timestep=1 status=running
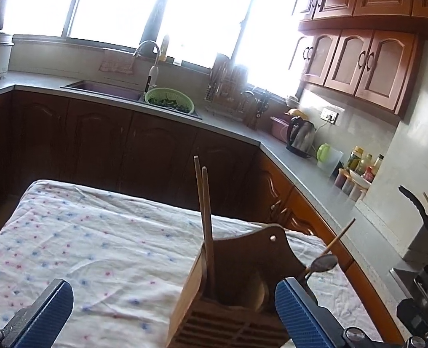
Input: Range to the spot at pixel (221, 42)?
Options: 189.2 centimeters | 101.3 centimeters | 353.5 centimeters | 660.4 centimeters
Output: 189.2 centimeters
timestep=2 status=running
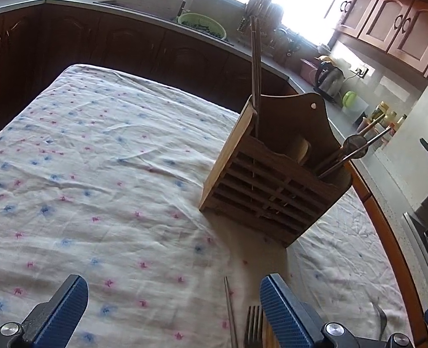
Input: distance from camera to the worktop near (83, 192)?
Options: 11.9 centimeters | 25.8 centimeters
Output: 25.8 centimeters
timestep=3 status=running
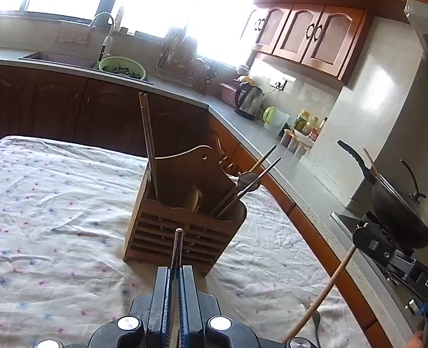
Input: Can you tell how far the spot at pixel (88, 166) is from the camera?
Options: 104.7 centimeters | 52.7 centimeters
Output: 52.7 centimeters
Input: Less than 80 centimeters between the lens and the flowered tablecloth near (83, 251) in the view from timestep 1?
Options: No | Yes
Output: Yes
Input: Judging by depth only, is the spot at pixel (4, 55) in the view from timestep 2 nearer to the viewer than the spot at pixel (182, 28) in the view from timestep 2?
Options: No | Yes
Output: Yes
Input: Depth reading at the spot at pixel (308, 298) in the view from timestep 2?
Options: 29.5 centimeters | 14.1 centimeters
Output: 29.5 centimeters
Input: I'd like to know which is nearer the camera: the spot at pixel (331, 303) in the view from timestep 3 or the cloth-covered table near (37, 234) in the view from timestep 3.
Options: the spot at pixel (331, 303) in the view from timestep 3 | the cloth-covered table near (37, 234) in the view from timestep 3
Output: the cloth-covered table near (37, 234) in the view from timestep 3
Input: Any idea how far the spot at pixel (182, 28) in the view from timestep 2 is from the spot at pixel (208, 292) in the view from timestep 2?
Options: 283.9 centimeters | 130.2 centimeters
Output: 130.2 centimeters
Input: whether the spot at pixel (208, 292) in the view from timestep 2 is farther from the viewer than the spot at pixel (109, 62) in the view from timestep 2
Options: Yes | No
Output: No
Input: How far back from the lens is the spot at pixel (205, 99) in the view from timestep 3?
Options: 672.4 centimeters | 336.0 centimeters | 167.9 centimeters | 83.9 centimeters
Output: 167.9 centimeters
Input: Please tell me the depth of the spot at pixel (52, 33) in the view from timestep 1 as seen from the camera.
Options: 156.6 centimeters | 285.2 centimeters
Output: 156.6 centimeters
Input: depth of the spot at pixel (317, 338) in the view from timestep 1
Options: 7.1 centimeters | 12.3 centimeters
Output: 7.1 centimeters
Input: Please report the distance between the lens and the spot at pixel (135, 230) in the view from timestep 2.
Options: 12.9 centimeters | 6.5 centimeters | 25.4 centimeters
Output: 25.4 centimeters
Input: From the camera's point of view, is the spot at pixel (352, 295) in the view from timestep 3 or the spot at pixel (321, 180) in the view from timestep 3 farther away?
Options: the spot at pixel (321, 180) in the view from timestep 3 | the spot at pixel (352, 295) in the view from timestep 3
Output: the spot at pixel (321, 180) in the view from timestep 3
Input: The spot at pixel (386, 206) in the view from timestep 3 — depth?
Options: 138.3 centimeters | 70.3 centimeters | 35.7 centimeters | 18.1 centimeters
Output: 70.3 centimeters
